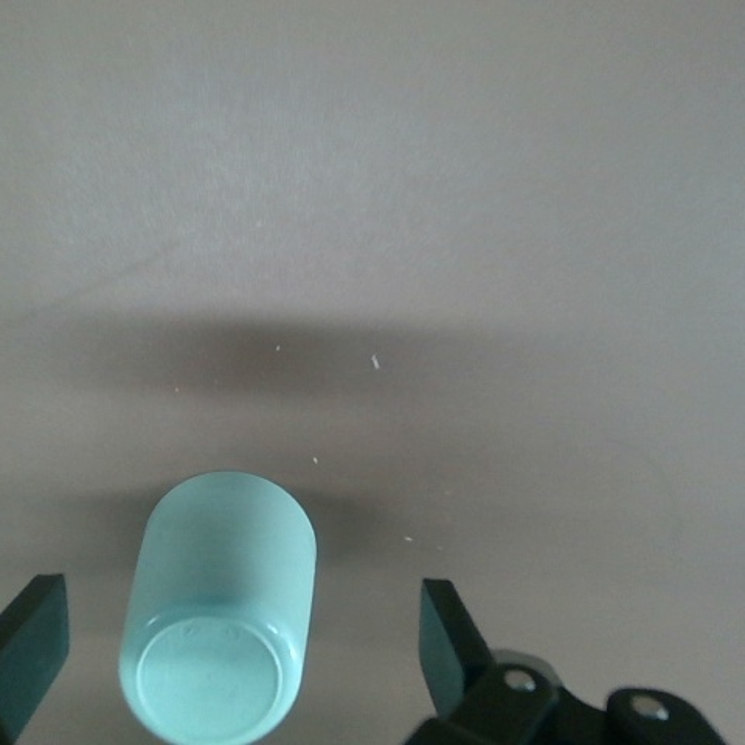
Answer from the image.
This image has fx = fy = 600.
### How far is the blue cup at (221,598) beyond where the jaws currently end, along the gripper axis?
around 1.2 centimeters

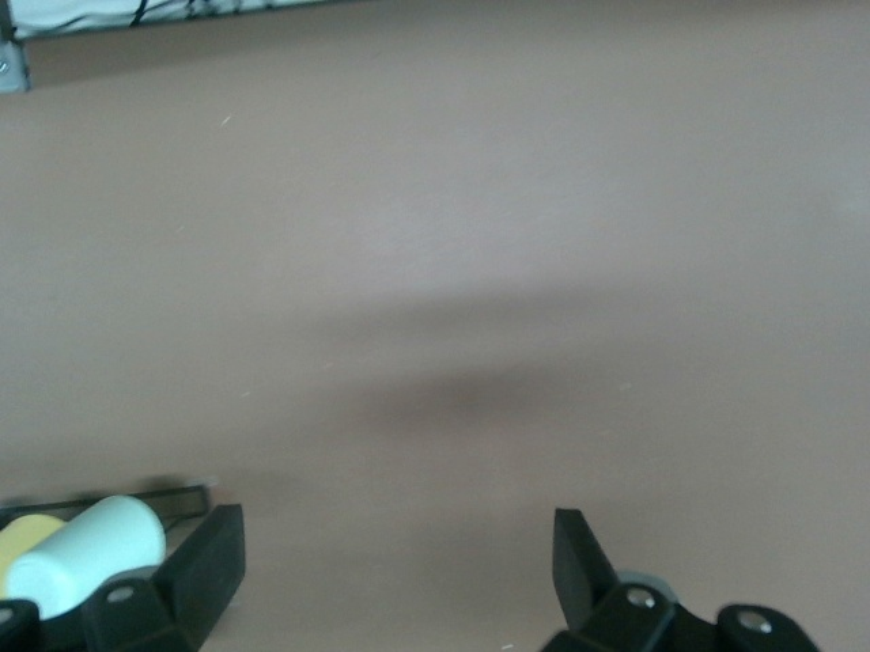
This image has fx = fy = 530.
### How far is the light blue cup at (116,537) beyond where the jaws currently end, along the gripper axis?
around 23.6 centimeters

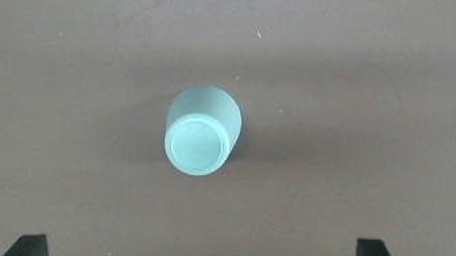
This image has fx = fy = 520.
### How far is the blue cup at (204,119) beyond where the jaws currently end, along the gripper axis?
around 28.2 centimeters

